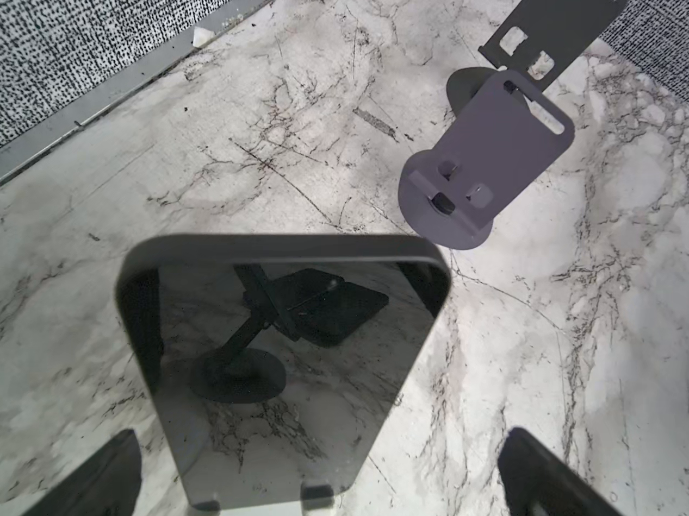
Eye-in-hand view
* **depth of the phone at <284, 359>:** 91mm
* **the spot at pixel <28, 224> depth estimate:** 217mm
* **nearest to cam (the spot at pixel <138, 399>|the spot at pixel <539, 429>):** the spot at pixel <138, 399>
* **depth to the spot at pixel <373, 219>:** 280mm
* **the spot at pixel <233, 440> or the spot at pixel <10, 30> in front:** the spot at pixel <233, 440>
* **estimated depth of the spot at pixel <491, 498>:** 239mm
